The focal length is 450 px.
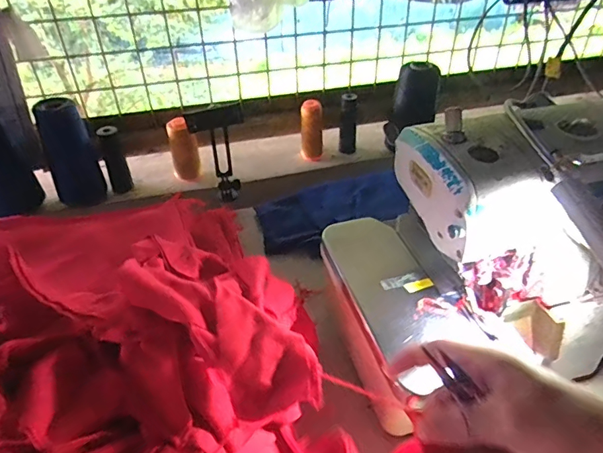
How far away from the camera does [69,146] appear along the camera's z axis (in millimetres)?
746

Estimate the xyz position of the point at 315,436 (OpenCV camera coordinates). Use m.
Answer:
(0.012, 0.190, 0.409)

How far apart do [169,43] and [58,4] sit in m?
0.17

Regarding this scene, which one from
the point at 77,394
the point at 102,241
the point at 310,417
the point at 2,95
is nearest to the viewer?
the point at 77,394

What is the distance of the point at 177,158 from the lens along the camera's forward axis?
820mm

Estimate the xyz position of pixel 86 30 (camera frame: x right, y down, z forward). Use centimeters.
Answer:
(-34.5, -31.5, 72.3)

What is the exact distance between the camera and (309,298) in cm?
56.4

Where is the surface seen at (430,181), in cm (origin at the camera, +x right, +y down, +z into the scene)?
(10.2, -3.5, 35.7)

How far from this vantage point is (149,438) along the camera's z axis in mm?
321

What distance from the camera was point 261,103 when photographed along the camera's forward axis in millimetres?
863

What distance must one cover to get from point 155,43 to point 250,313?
60.2 cm

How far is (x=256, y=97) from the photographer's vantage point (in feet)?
2.80

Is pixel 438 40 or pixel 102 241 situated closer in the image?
pixel 102 241

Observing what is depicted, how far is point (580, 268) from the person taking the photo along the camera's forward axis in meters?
0.38

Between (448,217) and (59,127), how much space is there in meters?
0.65

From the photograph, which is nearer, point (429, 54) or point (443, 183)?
point (443, 183)

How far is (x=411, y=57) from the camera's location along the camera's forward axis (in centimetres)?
88.6

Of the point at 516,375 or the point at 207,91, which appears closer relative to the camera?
the point at 516,375

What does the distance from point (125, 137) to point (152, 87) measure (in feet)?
0.34

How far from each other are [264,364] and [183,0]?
2.111 feet

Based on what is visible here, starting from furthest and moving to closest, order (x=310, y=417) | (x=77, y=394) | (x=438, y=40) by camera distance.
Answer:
(x=438, y=40)
(x=310, y=417)
(x=77, y=394)

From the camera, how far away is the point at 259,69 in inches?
32.36

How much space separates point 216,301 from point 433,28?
0.75 m
